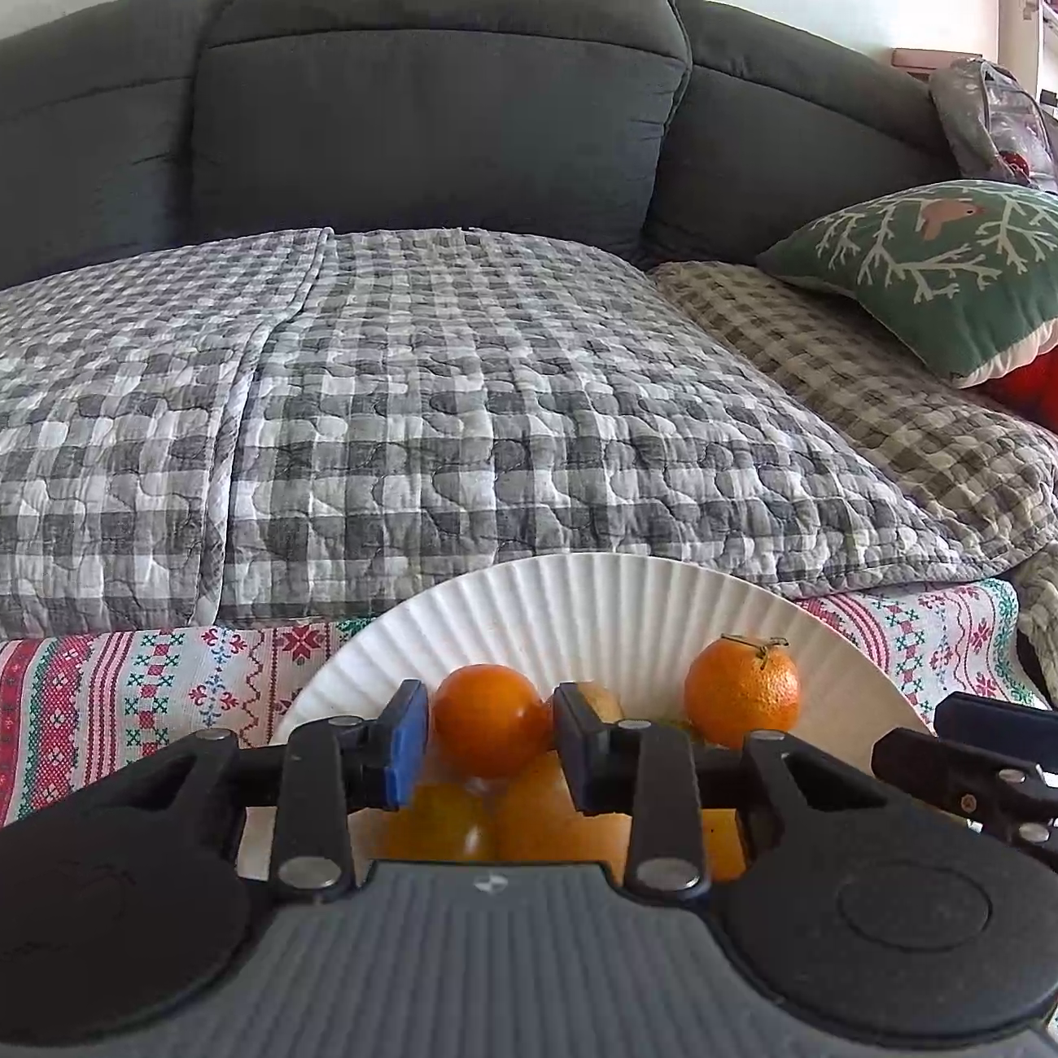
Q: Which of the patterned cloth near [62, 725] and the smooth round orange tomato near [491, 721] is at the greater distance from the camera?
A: The farther one is the patterned cloth.
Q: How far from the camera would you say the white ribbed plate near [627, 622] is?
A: It's roughly 20.7 centimetres from the lens.
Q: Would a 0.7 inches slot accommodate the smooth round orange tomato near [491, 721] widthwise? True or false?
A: False.
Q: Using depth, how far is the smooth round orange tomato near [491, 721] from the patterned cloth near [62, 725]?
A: It comes to 16.2 centimetres.
